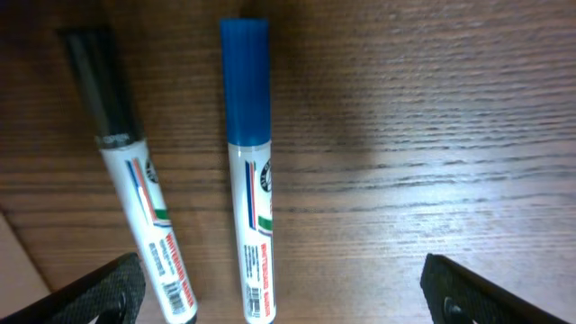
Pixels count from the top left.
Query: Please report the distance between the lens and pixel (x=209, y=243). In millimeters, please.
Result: 139
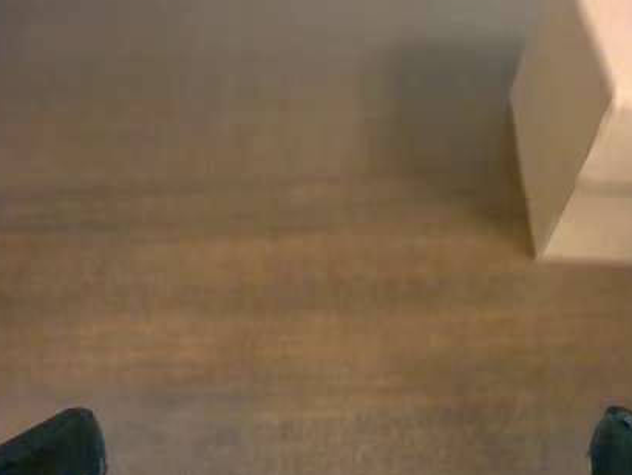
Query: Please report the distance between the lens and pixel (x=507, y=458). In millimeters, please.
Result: 194
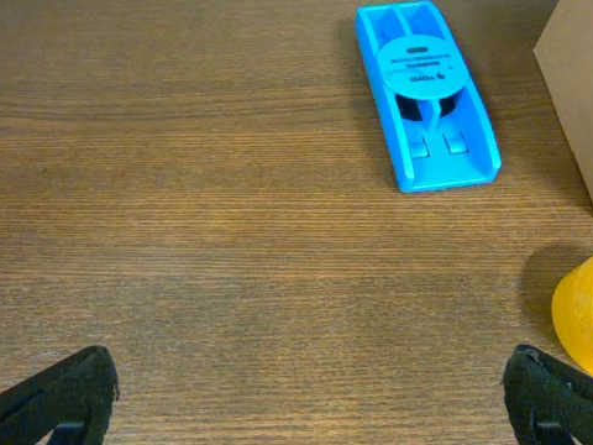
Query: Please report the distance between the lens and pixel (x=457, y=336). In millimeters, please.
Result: 181
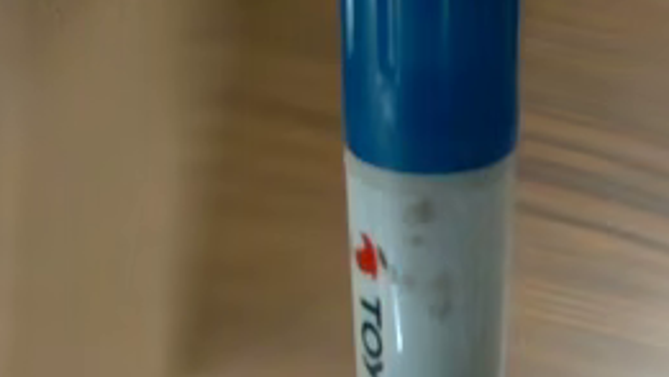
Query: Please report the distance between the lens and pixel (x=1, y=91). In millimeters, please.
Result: 257
